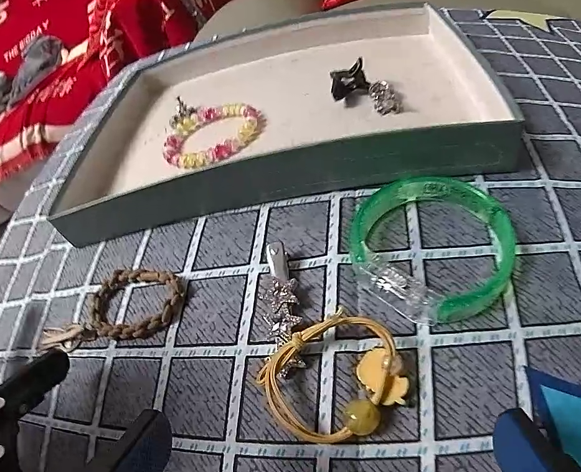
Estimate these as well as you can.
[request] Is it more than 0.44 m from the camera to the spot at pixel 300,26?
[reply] no
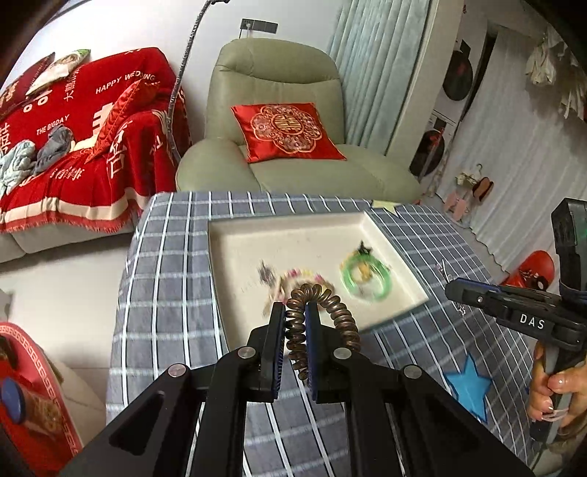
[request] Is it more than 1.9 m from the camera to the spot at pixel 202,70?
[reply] no
